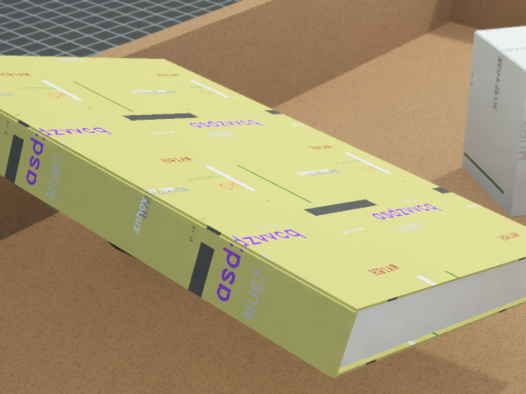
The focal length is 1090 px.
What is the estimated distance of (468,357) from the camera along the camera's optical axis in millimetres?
465

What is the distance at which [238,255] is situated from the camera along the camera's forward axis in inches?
13.75

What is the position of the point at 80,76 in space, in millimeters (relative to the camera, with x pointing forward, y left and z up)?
(494, 82, 54)

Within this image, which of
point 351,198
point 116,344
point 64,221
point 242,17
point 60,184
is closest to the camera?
point 60,184

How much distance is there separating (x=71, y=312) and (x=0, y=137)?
111 mm

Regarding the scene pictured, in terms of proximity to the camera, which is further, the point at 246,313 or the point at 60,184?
the point at 60,184

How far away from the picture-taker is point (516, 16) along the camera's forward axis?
81.2 centimetres

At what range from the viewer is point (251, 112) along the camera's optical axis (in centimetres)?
51.8

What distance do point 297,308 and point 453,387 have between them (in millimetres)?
137

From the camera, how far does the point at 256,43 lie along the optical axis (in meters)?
0.668

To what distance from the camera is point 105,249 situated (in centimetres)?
54.5

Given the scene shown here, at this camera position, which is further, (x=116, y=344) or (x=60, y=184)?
(x=116, y=344)

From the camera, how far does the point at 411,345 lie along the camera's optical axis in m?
0.369

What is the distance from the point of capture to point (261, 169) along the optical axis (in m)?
0.434

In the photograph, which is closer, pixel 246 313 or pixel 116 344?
pixel 246 313

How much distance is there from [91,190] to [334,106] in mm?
339

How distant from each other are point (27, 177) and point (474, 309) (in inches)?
6.84

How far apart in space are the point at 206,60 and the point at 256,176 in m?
0.225

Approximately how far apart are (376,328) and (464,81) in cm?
42.6

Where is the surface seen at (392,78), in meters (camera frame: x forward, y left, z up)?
(0.747, -0.088, 0.081)

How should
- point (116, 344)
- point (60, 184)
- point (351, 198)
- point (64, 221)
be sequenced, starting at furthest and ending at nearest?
point (64, 221)
point (116, 344)
point (351, 198)
point (60, 184)

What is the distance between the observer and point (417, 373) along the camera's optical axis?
1.494 feet

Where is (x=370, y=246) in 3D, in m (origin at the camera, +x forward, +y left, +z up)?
(0.382, -0.037, -0.017)
